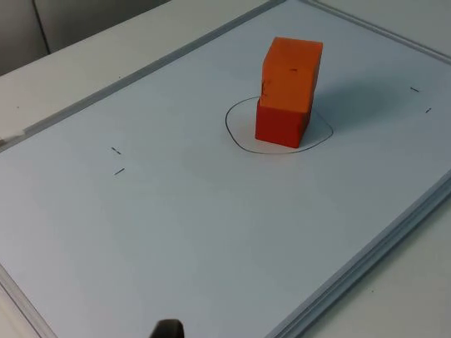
Physically, the orange cube near [293, 74] is about 112 millimeters in length.
For the orange cube near [293, 74], the width is 52 millimeters.
